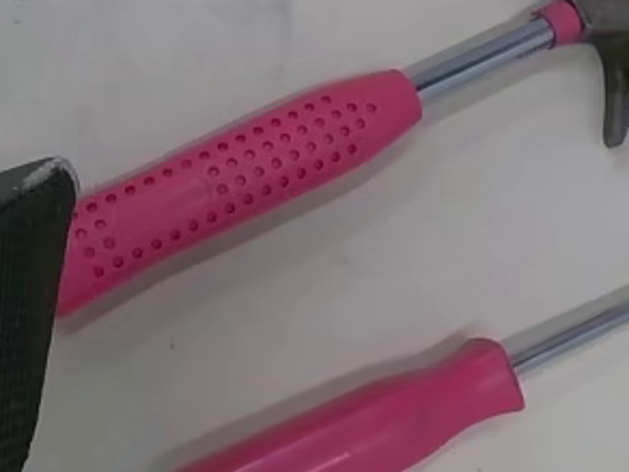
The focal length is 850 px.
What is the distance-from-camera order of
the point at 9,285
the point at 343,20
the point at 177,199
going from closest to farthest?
1. the point at 9,285
2. the point at 177,199
3. the point at 343,20

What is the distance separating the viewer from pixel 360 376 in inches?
8.28

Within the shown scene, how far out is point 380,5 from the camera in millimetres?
217

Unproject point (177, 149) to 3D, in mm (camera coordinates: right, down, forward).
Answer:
(-33, -21, 203)

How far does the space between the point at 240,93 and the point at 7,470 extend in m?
0.139

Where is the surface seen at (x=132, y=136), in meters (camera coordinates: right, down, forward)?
(-0.044, -0.024, 0.200)

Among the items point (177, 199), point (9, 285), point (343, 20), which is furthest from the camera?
point (343, 20)

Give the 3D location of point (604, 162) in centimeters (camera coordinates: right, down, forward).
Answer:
(7.9, -2.0, 22.8)

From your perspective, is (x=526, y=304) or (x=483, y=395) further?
(x=526, y=304)

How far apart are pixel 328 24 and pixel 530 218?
7.3 centimetres

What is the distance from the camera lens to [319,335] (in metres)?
0.208

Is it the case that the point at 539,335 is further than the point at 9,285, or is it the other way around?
the point at 539,335

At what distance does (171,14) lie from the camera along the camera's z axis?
0.669 ft

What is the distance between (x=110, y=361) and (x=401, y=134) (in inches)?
3.41

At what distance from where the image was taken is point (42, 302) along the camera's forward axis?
3.59 inches

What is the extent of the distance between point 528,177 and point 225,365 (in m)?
0.092

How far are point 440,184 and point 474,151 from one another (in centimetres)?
1.3

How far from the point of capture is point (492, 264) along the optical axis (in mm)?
219

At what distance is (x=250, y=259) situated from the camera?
205 mm

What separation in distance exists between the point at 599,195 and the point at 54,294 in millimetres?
170

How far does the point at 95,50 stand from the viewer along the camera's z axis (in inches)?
7.86

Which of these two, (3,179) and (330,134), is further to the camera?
(330,134)

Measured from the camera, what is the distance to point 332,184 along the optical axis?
0.211 meters
